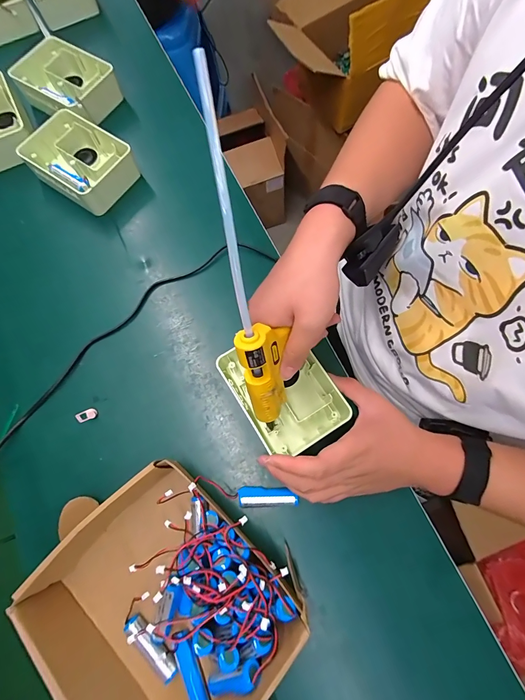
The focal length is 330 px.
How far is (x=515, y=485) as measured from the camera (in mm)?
339

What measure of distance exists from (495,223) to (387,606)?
1.282 feet

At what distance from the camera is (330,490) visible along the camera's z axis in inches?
13.71

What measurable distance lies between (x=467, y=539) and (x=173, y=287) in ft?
2.621

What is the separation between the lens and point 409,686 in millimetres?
336

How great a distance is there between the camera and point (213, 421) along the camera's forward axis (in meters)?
0.421

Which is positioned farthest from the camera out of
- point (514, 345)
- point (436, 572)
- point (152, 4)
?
point (152, 4)

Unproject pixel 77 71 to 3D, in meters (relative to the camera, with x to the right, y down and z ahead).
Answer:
(-0.321, -0.484, 0.581)

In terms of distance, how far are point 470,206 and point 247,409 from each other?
0.930 feet

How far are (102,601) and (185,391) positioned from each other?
0.242 m

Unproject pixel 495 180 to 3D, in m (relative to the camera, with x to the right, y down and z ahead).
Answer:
(0.162, -0.117, 0.232)

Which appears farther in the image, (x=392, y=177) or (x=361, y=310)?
(x=361, y=310)

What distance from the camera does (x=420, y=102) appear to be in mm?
334

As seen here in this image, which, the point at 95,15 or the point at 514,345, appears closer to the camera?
the point at 514,345

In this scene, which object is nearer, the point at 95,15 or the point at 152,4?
the point at 95,15

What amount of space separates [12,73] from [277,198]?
2.609 feet

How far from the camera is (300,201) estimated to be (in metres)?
1.275

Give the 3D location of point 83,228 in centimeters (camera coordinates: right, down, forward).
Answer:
(-26.8, -18.2, 50.1)

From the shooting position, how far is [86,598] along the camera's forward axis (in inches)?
14.26

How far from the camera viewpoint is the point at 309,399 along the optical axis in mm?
422

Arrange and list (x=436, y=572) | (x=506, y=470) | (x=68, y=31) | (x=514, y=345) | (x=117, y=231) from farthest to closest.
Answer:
(x=68, y=31), (x=117, y=231), (x=436, y=572), (x=506, y=470), (x=514, y=345)

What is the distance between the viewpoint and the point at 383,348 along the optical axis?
1.426 feet

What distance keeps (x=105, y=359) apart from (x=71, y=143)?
13.93 inches
